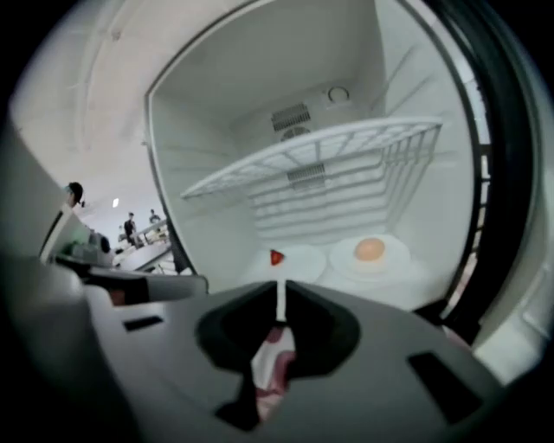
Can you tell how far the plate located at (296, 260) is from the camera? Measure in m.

Estimated at 0.293 meters.

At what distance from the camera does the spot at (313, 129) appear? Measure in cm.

Roughly 25.1 centimeters from the viewpoint.

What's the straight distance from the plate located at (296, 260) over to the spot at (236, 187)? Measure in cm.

23.1 centimeters

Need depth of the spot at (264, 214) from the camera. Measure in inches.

It's about 13.9 inches away.

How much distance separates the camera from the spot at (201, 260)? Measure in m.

The spot at (201, 260) sits about 0.197 meters away.

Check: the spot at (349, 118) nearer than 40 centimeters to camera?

Yep.

